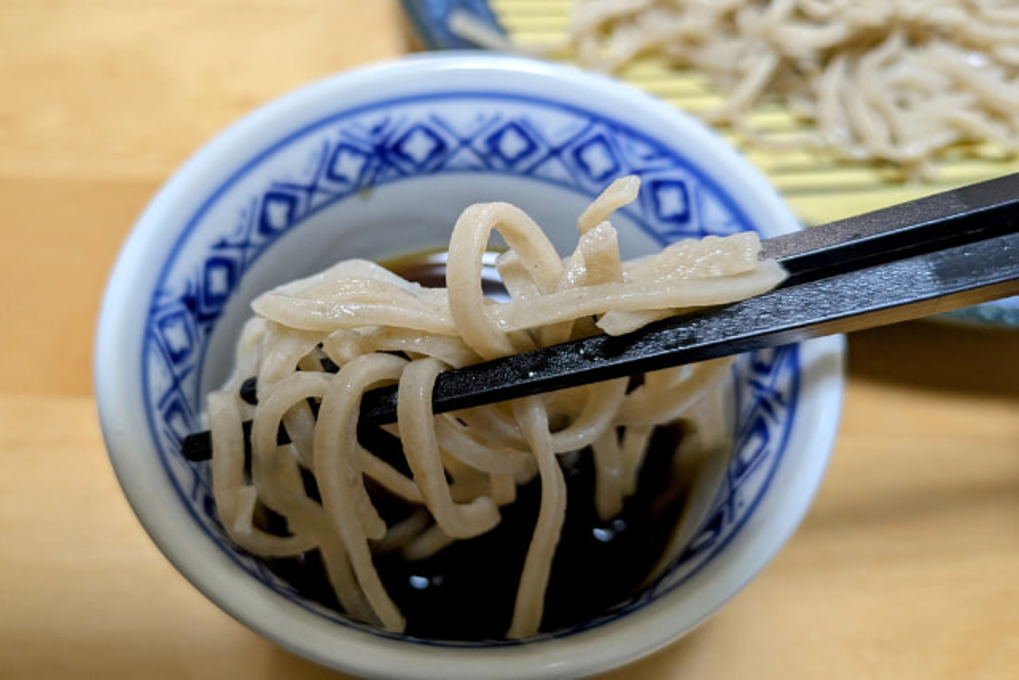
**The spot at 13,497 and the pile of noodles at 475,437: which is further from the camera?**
spot at 13,497

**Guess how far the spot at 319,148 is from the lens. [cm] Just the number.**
12.9

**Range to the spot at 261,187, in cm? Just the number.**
12.5

